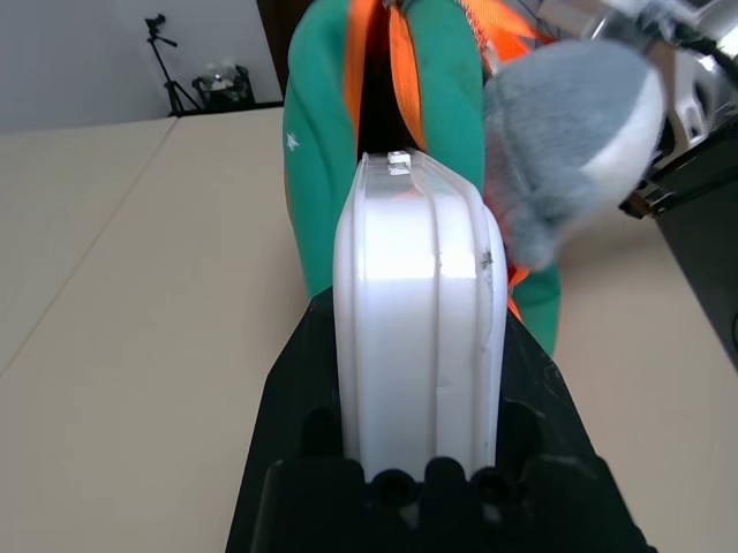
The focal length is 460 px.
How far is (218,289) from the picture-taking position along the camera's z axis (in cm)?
41.9

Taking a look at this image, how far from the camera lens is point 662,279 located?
38.3 centimetres

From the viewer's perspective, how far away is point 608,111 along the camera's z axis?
16.1 cm

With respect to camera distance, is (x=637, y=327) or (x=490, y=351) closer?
(x=490, y=351)

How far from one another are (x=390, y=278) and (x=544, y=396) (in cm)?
3.3

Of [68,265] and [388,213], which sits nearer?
[388,213]

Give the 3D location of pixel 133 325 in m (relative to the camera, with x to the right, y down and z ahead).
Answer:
(-0.208, 0.039, 0.398)

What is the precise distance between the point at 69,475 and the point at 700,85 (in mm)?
447

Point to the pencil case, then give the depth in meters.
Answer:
(420, 312), 0.072 meters

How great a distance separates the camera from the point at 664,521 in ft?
0.85

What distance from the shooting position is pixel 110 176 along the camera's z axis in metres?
0.58

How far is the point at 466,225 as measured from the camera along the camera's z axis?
2.96 inches

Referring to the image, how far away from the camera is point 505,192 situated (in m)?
0.18

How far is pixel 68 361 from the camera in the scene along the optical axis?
0.38m

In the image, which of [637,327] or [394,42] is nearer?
[394,42]

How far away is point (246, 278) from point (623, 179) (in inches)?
13.22

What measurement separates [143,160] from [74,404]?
366 mm

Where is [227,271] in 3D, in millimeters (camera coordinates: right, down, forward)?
(-136, -9, 434)
